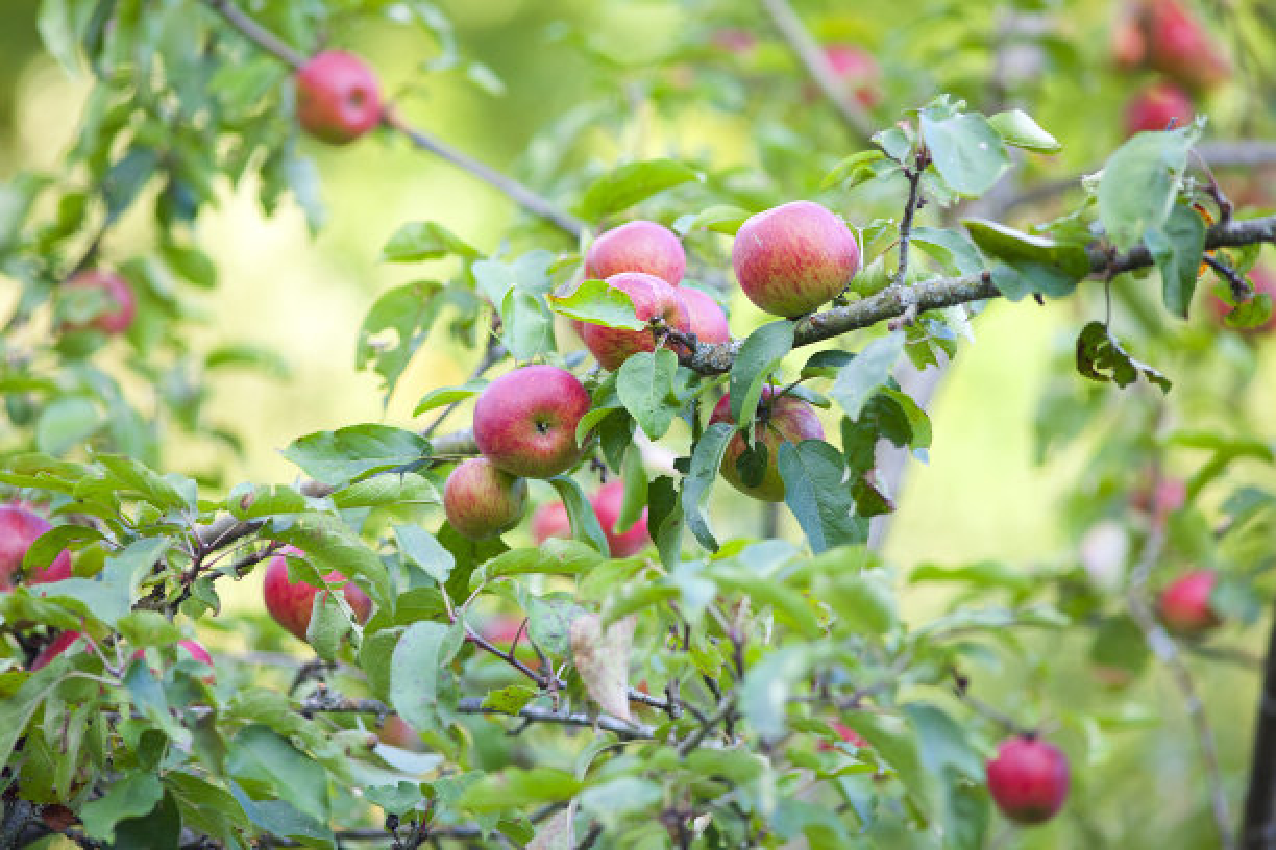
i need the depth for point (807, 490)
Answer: 98.4 cm.
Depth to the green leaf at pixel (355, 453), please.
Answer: 105.6 cm.
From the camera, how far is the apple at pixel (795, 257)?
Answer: 99.0 cm.
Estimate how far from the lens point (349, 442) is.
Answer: 105.6 cm.
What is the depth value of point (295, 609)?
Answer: 113.8 cm.
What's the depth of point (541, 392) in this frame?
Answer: 102.4 cm.
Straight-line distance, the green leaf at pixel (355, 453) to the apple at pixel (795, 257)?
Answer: 27.3 cm.
